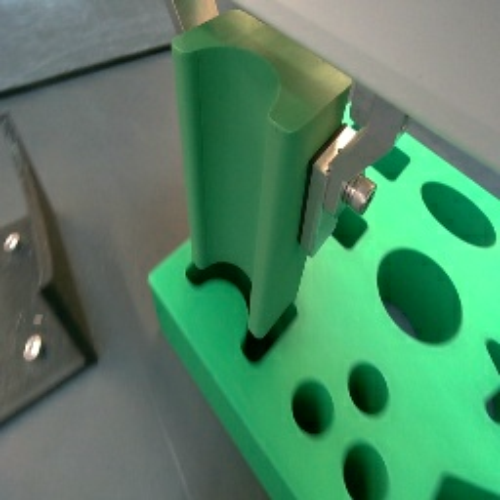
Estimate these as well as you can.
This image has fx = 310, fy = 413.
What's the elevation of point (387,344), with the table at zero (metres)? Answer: 0.050 m.
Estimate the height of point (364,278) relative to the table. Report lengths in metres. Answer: 0.049 m.
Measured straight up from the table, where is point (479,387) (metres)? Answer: 0.050 m.
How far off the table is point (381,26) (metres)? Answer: 0.177 m.
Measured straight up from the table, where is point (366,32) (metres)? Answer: 0.175 m.
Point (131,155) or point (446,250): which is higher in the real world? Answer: Point (446,250).
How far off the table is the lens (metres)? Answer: 0.205 m.
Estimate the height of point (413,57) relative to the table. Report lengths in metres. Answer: 0.175 m.
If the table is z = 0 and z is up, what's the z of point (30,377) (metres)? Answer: 0.000 m.
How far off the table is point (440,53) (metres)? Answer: 0.178 m.
